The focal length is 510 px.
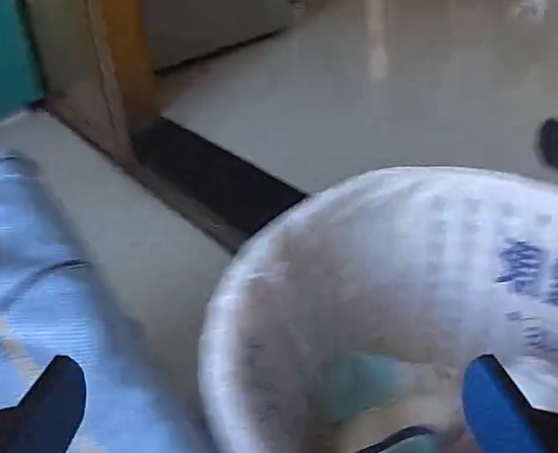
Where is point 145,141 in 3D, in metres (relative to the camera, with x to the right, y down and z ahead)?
(-0.372, -0.238, 1.373)

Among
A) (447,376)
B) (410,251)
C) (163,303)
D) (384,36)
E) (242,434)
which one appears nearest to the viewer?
(242,434)

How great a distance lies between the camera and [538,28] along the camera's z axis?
212.8 cm

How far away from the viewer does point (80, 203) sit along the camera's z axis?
3.886ft

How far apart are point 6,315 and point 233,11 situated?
70.97 inches

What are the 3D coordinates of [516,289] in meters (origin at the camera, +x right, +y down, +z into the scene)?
(0.174, 0.046, 0.342)

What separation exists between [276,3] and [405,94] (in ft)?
2.475

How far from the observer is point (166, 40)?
5.495 feet

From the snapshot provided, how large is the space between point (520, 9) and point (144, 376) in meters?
2.864

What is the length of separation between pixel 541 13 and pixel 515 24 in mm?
365

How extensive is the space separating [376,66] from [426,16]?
0.748m

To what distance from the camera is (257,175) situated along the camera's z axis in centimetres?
120.8

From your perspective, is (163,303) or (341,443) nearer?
(341,443)

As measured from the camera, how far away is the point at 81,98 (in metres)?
1.345

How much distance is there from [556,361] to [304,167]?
0.979m

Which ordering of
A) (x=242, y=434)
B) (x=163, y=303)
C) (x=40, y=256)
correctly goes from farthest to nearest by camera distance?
(x=163, y=303) → (x=40, y=256) → (x=242, y=434)

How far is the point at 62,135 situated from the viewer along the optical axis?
1462 mm

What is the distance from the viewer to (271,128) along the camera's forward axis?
1419 mm

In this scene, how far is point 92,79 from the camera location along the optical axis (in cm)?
121.7

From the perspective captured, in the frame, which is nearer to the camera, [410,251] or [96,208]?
[410,251]

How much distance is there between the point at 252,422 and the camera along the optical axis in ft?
0.663

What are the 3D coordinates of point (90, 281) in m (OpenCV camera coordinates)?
(-0.101, 0.030, 0.259)

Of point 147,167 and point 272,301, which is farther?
point 147,167
